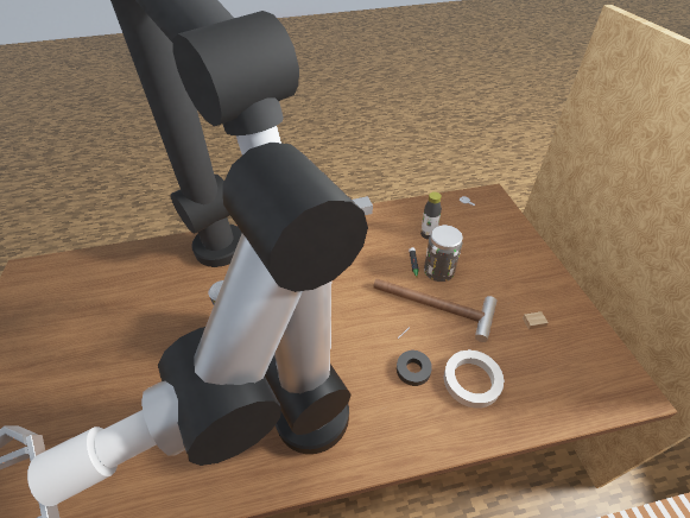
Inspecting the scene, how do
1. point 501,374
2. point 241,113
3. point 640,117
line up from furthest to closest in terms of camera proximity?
point 640,117, point 501,374, point 241,113

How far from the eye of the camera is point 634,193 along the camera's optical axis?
91.0 centimetres

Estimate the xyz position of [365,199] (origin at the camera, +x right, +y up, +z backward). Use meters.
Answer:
(0.058, 0.172, -1.146)

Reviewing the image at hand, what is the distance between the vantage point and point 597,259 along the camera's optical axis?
105.6 cm

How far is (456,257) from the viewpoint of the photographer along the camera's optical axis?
0.910m

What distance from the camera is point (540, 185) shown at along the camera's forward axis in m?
1.244

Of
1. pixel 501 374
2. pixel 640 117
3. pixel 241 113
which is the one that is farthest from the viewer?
pixel 640 117

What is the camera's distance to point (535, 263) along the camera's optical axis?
100.1cm

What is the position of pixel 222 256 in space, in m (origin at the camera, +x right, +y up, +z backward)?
(-0.309, 0.007, -1.005)

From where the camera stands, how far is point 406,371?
0.792 m

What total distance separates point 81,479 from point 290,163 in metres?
0.394

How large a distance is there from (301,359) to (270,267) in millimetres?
215

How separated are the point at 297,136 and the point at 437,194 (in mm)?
1922

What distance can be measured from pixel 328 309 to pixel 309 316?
0.114 feet

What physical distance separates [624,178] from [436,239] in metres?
0.476

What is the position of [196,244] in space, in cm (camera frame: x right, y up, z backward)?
(-38.7, 3.8, -103.8)

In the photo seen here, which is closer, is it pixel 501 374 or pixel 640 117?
pixel 501 374

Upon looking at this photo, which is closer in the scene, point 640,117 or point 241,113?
point 241,113

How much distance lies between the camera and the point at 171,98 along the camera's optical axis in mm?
699

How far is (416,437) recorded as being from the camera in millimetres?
722

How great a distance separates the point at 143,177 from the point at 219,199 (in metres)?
1.811

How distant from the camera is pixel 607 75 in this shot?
3.057 feet
